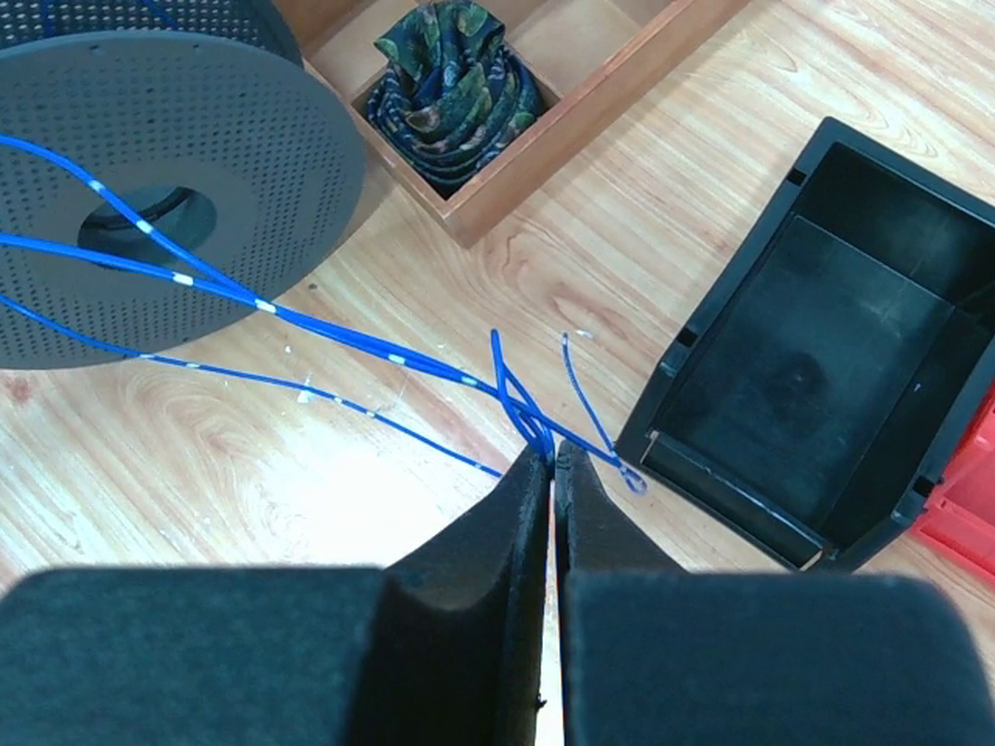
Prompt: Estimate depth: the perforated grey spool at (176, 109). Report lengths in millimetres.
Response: 243 millimetres

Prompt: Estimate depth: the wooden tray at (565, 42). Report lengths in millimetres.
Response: 404 millimetres

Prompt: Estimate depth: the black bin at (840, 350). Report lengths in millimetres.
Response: 358 millimetres

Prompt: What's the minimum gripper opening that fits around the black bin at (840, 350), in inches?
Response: 4.7 inches

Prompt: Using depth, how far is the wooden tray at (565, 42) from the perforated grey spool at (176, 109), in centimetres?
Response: 23.5 centimetres

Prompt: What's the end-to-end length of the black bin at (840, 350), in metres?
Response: 0.182 metres

